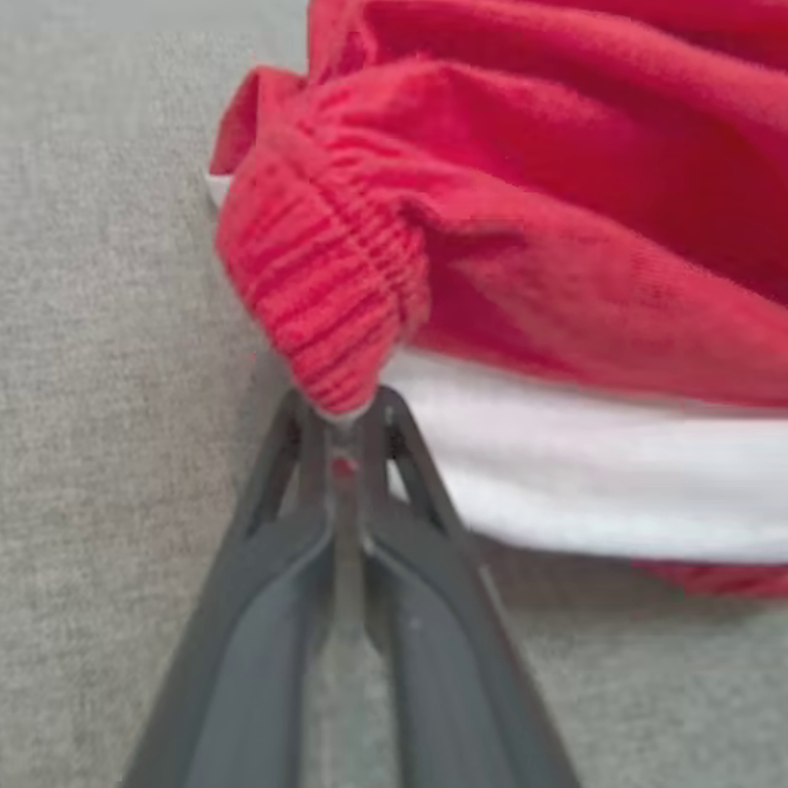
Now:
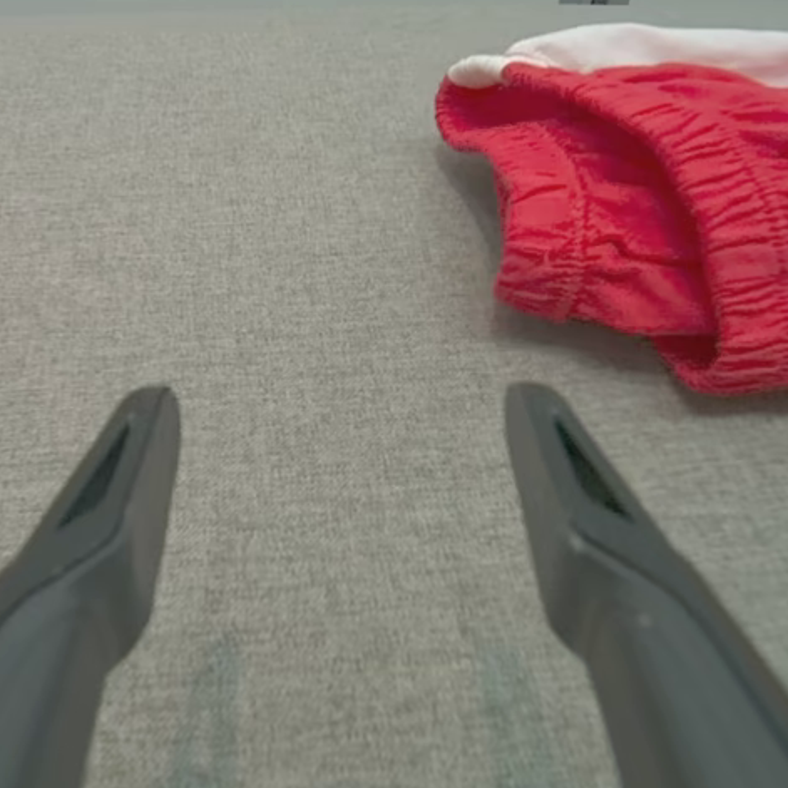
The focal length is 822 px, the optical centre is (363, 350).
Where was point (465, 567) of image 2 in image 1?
[93, 646]
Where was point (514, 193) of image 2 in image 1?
moved
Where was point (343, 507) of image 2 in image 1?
out of view
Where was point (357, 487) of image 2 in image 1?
out of view
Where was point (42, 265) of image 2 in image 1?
out of view
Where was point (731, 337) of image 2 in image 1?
moved
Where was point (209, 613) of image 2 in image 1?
out of view
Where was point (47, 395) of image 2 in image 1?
out of view
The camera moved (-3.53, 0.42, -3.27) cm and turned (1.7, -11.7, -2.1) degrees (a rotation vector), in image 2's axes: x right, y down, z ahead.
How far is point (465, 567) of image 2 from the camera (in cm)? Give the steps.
In image 1: (93, 646)
Lens distortion: small
With the camera's turn undone = (93, 646) rotated by (-1.7, 11.7, 2.1) degrees = (257, 653)
Disparity in x = 257 - 465 = -208 px
Pixels from centre = 257 - 363 = -106 px
Depth = (focal length * move right - pixels from centre * move ahead) / disparity = (822 * (-3.53) - (-106) * (-3.27)) / (-208) = (-2901.66 - 346.62) / (-208) = -3248.28 / (-208) = 15.6 cm
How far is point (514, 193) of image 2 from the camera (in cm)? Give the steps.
In image 1: it moved, so can't triangulate
Depth by eye: about 18.1 cm
